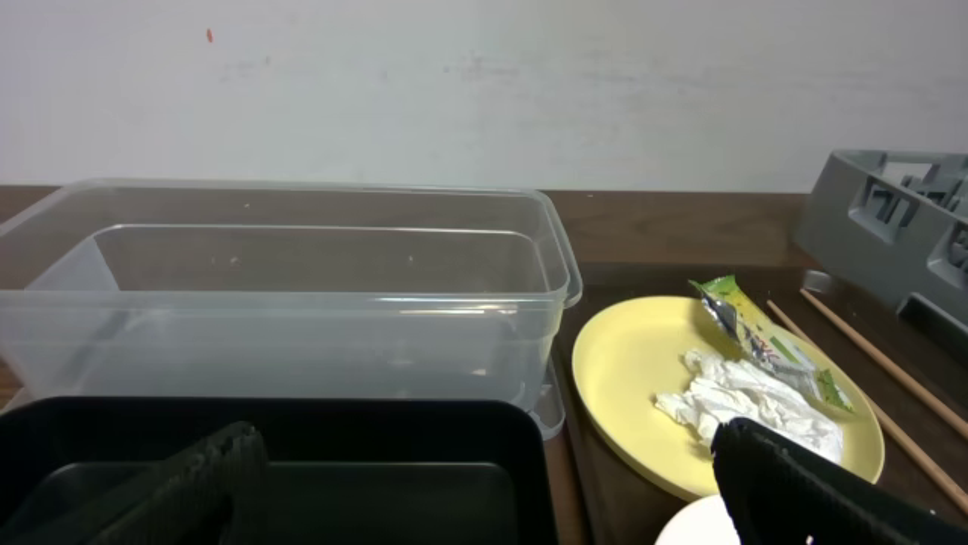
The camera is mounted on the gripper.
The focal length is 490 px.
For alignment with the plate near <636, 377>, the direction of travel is right.
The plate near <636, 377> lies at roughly thirty-four centimetres from the camera.
